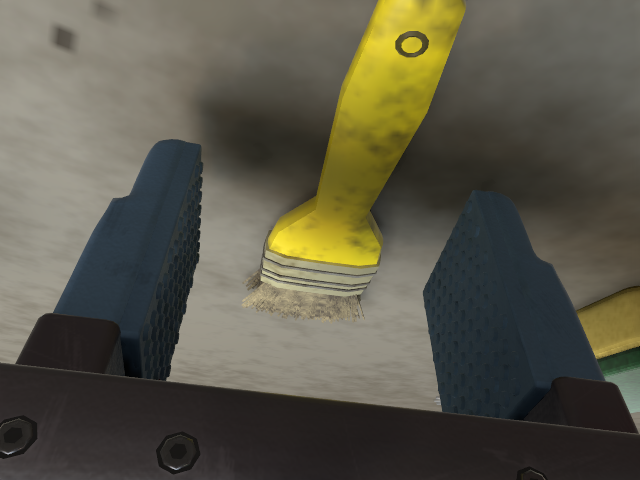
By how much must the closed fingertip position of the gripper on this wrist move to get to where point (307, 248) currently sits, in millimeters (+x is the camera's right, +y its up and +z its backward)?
(-6, -6, -43)

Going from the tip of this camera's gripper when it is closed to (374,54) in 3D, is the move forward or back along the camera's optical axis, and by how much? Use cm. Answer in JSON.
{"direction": "back", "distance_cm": 3.0}

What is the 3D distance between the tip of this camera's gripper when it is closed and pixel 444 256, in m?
0.031

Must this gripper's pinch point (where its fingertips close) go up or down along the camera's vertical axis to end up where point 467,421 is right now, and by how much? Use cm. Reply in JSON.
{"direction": "down", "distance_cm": 2.7}

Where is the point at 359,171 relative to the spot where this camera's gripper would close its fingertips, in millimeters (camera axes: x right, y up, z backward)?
(9, 14, -4)

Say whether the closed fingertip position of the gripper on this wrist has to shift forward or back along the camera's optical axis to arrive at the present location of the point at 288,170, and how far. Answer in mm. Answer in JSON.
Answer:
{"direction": "forward", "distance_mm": 21}

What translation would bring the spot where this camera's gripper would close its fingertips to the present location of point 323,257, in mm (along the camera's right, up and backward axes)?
(0, -9, -47)

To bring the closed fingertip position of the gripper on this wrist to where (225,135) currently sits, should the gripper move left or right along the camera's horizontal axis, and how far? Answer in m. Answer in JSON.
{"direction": "left", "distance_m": 0.027}

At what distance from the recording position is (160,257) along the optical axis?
0.089 m

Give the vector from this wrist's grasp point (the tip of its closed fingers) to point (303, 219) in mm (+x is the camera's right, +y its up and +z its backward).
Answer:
(-7, 3, -29)

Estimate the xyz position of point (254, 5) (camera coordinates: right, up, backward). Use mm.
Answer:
(-13, 46, -102)

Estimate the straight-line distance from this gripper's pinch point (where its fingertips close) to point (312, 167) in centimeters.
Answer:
2.6

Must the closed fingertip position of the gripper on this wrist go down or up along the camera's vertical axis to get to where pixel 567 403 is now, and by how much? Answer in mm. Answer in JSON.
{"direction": "down", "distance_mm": 29}

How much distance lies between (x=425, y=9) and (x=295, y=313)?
0.159 metres

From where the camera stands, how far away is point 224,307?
269 millimetres

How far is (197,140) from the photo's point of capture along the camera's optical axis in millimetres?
143

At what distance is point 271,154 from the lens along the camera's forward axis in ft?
0.479

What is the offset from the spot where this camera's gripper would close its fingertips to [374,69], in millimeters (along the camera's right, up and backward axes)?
(9, 31, 27)
